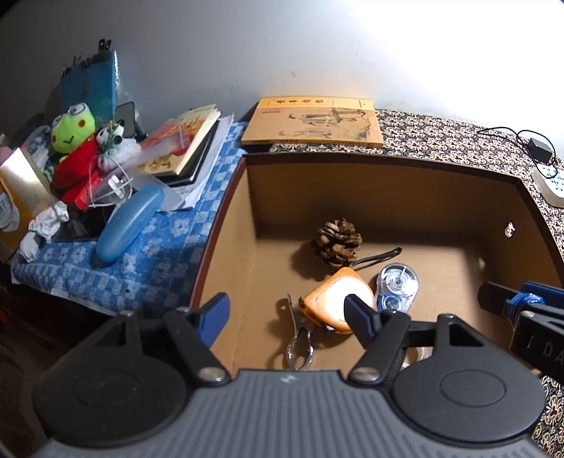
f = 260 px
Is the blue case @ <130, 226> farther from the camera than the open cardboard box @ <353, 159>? Yes
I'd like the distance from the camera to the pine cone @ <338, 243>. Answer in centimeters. 26.6 centimeters
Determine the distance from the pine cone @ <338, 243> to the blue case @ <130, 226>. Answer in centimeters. 28.9 centimeters
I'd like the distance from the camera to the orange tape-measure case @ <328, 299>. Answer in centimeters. 22.4 centimeters
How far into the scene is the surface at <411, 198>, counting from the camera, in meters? 0.263 meters
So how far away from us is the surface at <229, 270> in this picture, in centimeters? 22.3 centimeters
